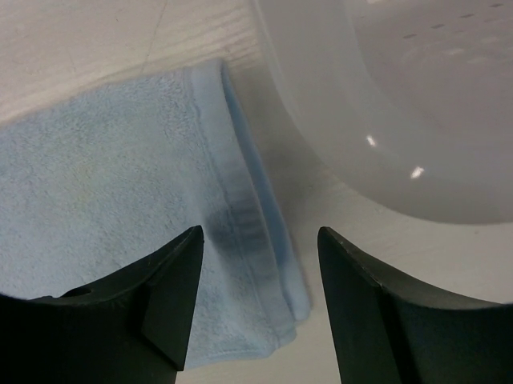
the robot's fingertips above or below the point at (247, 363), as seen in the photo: Above.
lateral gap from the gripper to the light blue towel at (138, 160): Left: 6 cm.
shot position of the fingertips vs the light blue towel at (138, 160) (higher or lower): Lower.
